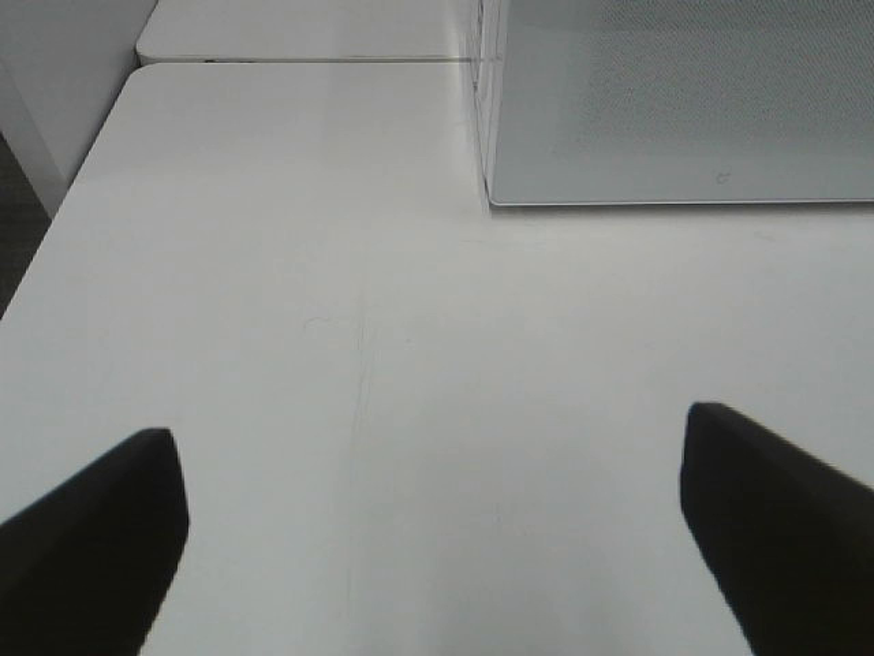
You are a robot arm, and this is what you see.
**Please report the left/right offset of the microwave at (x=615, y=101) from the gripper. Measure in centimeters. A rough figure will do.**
Probably 13cm to the right.

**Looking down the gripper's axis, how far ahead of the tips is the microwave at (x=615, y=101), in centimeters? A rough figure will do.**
Estimated 38cm.

